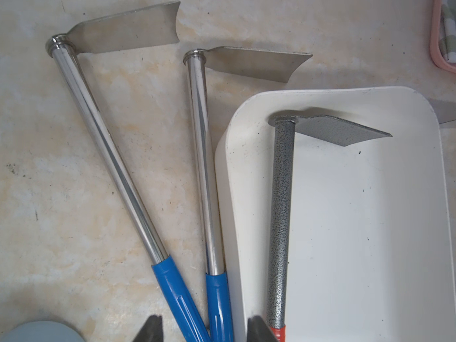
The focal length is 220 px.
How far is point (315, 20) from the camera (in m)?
0.305
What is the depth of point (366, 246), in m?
0.309
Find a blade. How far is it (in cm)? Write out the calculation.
Position in the image: (144, 27)
Edges: (70, 41), (175, 22)
Apparent span = √((175 - 70)² + (41 - 22)²) = 107 px
Real span ≈ 11.0 cm
Depth = focal length · real span / apparent span = 220 · 11.0 / 107 = 22.6 cm
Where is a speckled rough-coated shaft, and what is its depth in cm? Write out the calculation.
Position in the image: (284, 124)
Edges: (275, 328), (285, 117)
Apparent span = √((285 - 275)² + (328 - 117)²) = 211 px
Real span ≈ 22.5 cm
Depth = focal length · real span / apparent span = 220 · 22.5 / 211 = 23.5 cm
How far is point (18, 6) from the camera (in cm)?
23.7
